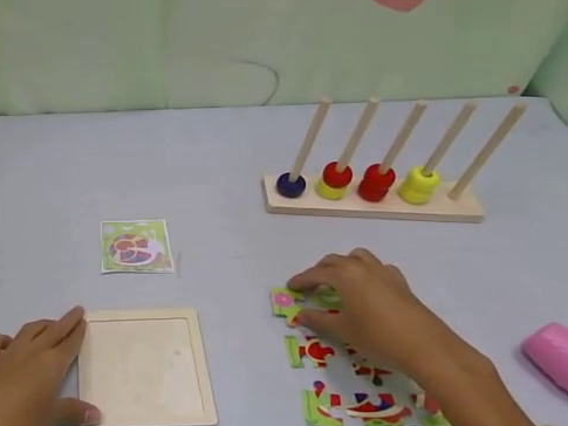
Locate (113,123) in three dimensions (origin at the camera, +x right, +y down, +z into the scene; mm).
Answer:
(-204, -121, 691)

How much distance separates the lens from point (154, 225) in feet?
1.972

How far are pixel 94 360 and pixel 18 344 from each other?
0.268ft

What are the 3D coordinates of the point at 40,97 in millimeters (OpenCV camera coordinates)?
(-292, -155, 656)

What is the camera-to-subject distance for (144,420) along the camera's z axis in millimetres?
483

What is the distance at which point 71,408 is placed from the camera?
1.457 feet

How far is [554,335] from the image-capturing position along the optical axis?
1.926 feet

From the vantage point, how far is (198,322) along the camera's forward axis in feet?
1.798

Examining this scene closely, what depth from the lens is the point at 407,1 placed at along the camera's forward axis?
0.684 m

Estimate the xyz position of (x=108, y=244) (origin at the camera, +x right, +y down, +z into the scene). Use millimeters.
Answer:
(-173, 39, 577)

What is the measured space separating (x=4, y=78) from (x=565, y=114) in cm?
68.7

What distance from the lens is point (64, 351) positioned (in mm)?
463

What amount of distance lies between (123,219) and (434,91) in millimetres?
444

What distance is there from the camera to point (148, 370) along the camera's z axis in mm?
509

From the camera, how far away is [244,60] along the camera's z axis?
27.23 inches
